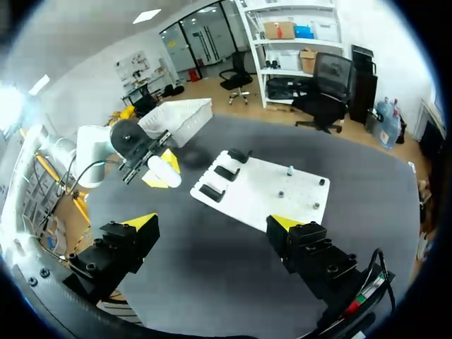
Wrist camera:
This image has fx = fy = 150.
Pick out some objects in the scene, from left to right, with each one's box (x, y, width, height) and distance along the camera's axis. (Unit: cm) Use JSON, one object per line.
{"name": "white plastic basket", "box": [138, 98, 75, 50], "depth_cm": 68.9}
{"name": "white board", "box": [190, 151, 140, 81], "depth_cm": 30.9}
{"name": "black plastic holder", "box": [199, 184, 26, 19], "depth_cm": 32.2}
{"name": "black plastic holder", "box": [214, 165, 26, 17], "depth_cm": 35.0}
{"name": "black office chair", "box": [219, 52, 34, 53], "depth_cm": 199.7}
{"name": "black plastic holder", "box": [227, 149, 25, 15], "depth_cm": 37.4}
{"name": "white shelf", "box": [261, 69, 52, 9], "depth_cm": 156.2}
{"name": "cardboard box", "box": [300, 48, 17, 26], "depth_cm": 102.6}

